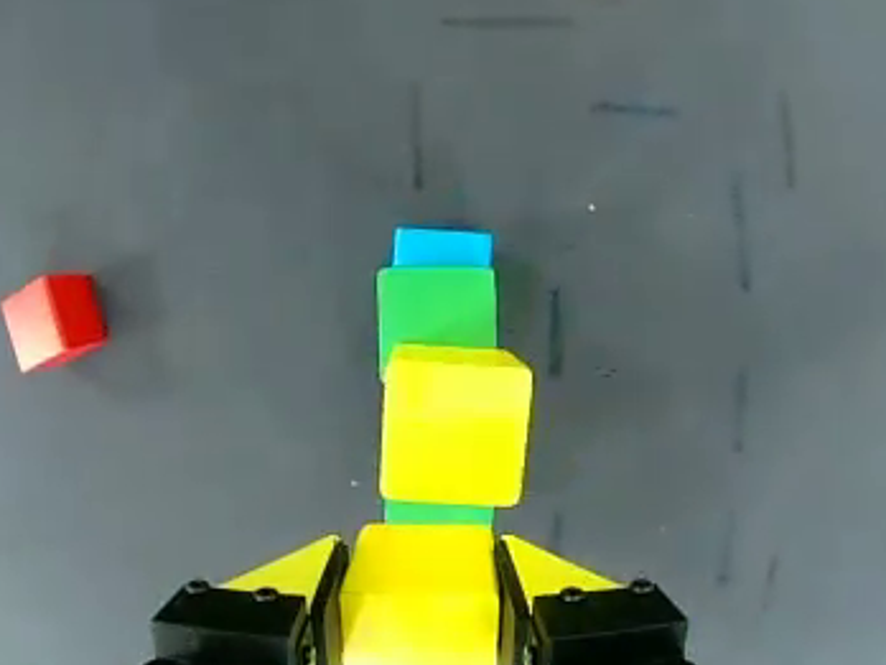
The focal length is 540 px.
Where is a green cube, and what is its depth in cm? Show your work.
Position in the image: (426, 304)
Edges: (380, 322), (495, 322)
Size in the image = 495 − 380 = 115 px
Physical size ≈ 2.9 cm
Depth = focal length × physical size ÷ size in the image = 540 × 2.9 ÷ 115 = 13.6 cm
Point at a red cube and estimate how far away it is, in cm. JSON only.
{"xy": [52, 317], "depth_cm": 16.0}
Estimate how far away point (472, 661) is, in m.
0.088
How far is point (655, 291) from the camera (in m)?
0.193
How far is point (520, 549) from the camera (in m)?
0.097
